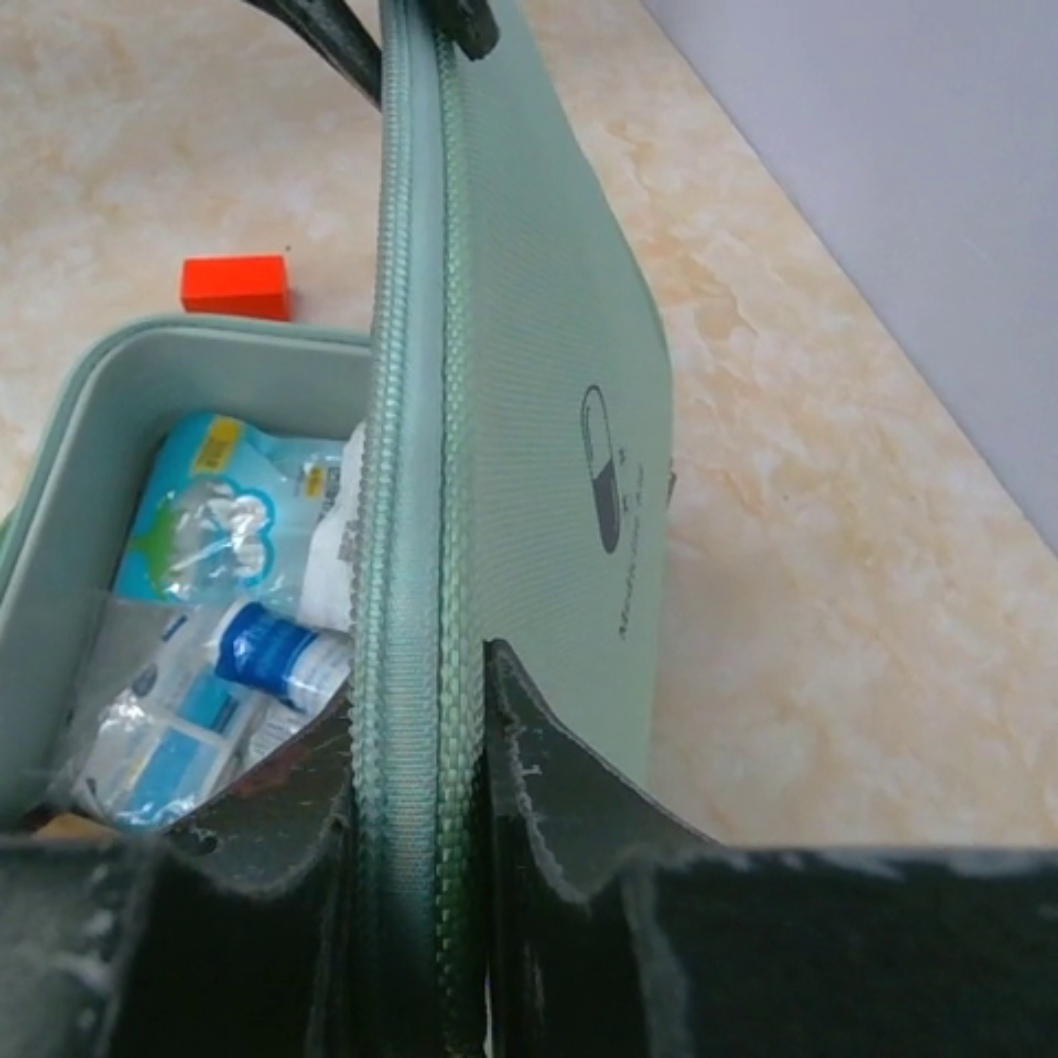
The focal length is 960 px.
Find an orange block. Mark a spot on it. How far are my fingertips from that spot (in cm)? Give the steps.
Where the fingertips would meet: at (442, 667), depth ~ 14.9 cm
Orange block: at (230, 285), depth ~ 46.6 cm
Ahead = object depth - fingertip depth = 46.6 - 14.9 = 31.7 cm
Right of the fingertips ~ -11.3 cm
Down from the fingertips ~ -14.3 cm
Total distance = sqrt(ahead**2 + right**2 + down**2) = sqrt(31.7**2 + (-11.3)**2 + (-14.3)**2) = 36.6 cm
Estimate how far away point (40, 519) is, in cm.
34.5
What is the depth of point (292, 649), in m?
0.360
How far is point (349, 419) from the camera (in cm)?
40.8
